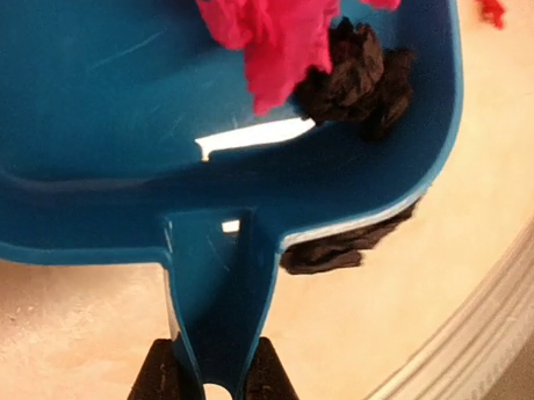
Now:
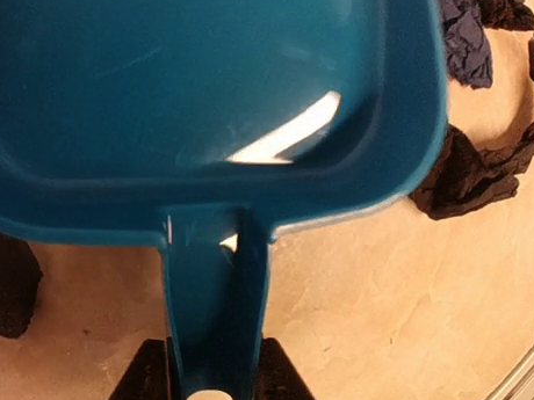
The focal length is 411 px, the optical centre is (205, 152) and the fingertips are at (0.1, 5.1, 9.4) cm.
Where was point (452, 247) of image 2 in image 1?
[307, 297]
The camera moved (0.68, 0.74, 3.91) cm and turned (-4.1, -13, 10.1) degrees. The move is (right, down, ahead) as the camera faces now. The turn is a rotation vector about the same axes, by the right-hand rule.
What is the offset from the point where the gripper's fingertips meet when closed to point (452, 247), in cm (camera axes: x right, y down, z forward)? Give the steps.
Same point in image 1: (307, 297)
Lens distortion: too large to triangulate
Depth by eye ≈ 12.6 cm
Right of the camera ≈ 8.8 cm
Down from the camera ≈ 3.4 cm
From the fingertips = (right, down, depth) - fingertips = (8.8, 3.4, 12.6) - (0.1, 5.1, 9.4) = (8.7, -1.7, 3.2) cm
Would the fingertips close on that exact spot? no
